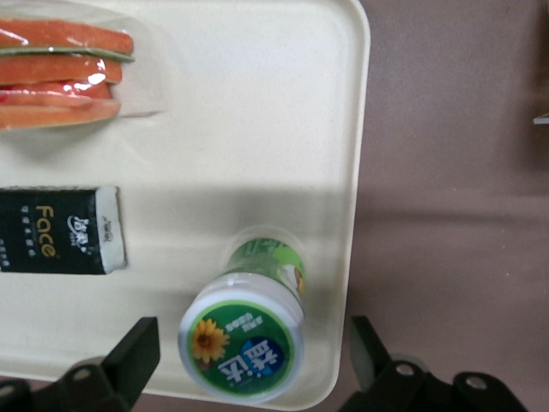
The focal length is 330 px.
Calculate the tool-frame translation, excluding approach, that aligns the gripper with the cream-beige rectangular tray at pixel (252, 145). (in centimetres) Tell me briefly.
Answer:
It's 0.6 centimetres left and 8.4 centimetres up.
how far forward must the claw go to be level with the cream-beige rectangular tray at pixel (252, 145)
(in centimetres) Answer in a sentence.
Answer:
The approach-axis offset between the TCP and the cream-beige rectangular tray at pixel (252, 145) is 5.9 centimetres.
